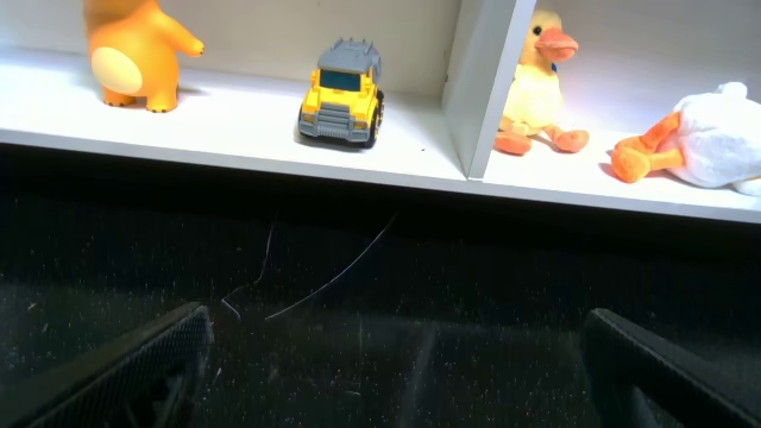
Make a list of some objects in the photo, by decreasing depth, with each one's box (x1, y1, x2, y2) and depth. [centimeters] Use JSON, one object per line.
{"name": "yellow plush duck", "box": [495, 10, 589, 156], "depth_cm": 34.3}
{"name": "white plush toy", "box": [612, 82, 761, 196], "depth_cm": 30.4}
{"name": "orange dinosaur figurine", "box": [86, 0, 205, 113], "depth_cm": 30.1}
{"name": "yellow toy truck", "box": [298, 38, 384, 149], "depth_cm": 29.5}

